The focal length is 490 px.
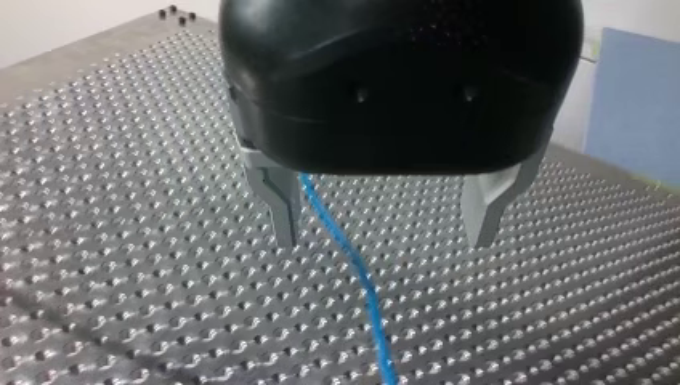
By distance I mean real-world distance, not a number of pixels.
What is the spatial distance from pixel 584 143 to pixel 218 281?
820 mm

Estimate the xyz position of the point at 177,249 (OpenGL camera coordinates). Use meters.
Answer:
(-0.120, -0.030, -0.347)

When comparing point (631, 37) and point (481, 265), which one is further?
point (631, 37)

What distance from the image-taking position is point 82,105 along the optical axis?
45.8 cm

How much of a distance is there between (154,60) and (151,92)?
0.08m

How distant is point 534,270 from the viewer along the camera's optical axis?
436 millimetres

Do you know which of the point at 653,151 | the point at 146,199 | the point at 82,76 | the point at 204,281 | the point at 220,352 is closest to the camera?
the point at 220,352

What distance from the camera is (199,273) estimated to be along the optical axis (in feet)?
1.10

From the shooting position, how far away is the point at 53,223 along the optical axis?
0.34 meters

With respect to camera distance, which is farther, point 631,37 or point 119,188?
point 631,37

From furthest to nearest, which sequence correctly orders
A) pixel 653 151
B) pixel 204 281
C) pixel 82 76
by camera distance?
pixel 653 151, pixel 82 76, pixel 204 281

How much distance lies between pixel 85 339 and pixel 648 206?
615 millimetres

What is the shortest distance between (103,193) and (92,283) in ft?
0.30

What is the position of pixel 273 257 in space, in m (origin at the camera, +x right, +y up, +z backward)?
(-0.054, -0.037, -0.365)

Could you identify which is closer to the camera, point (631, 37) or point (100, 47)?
point (100, 47)

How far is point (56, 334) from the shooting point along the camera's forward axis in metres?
0.27

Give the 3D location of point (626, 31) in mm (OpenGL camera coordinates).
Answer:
(588, 370, -1023)

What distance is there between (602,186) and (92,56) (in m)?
0.61

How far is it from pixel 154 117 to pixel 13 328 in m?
0.25

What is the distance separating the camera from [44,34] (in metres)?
1.29

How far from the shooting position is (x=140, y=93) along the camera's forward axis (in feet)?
1.64

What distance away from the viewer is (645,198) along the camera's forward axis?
0.61 m

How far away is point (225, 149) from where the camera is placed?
1.513ft
